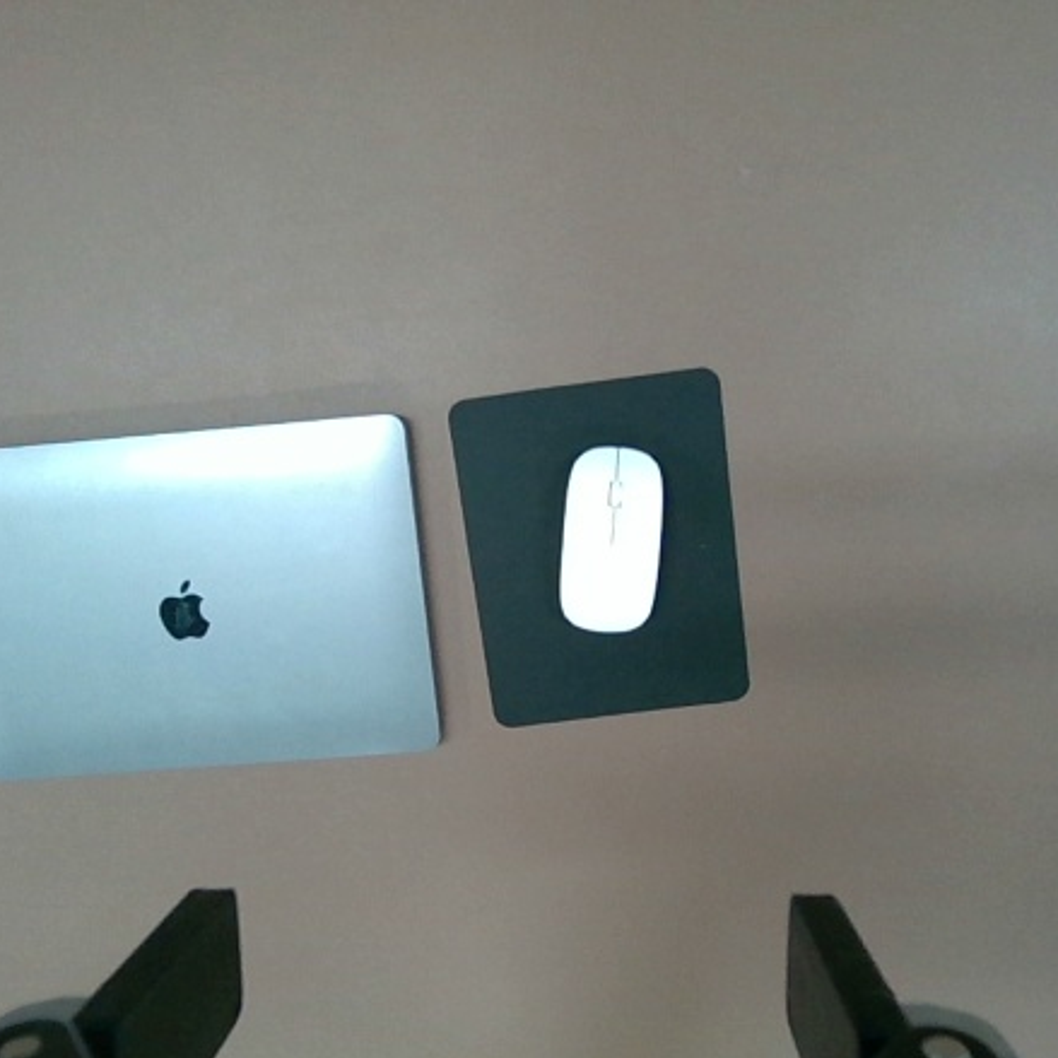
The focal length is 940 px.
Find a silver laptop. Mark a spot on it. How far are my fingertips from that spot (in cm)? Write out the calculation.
Where the fingertips would meet: pixel (512, 942), depth ≈ 16.4 cm
Silver laptop: pixel (165, 601), depth ≈ 58.1 cm
Ahead = object depth − fingertip depth = 58.1 − 16.4 = 41.7 cm
Right of the fingertips ≈ -24.3 cm
Down from the fingertips ≈ -5.4 cm
Straight-line distance = √(ahead² + right² + down²) = √(41.7² + (-24.3)² + (-5.4)²) = 48.6 cm
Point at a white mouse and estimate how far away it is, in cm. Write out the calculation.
Location: (615, 500)
Edge pixels: (605, 633), (617, 448)
Apparent size = √((617 − 605)² + (633 − 448)²) = 185 px
Real size ≈ 11.1 cm
Depth = focal length × real size ÷ apparent size = 940 × 11.1 ÷ 185 = 56.4 cm
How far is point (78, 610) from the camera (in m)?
0.582
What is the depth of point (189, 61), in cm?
52.4
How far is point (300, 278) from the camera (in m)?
0.548
